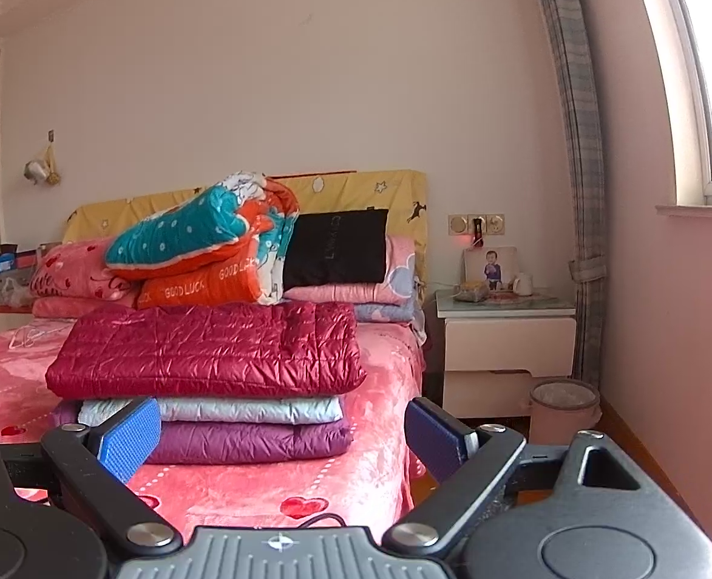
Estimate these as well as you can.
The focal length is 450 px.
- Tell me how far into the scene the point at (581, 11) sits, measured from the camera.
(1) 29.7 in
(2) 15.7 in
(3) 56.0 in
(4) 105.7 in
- (3) 56.0 in
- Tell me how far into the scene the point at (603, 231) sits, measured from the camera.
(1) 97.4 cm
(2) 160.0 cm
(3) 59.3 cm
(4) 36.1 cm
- (2) 160.0 cm
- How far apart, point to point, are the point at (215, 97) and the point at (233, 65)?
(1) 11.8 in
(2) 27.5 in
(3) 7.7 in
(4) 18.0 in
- (3) 7.7 in
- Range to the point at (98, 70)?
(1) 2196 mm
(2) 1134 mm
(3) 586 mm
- (1) 2196 mm
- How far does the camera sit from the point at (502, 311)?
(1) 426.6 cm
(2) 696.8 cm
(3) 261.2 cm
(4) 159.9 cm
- (4) 159.9 cm
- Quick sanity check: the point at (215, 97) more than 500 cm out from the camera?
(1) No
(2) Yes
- (1) No
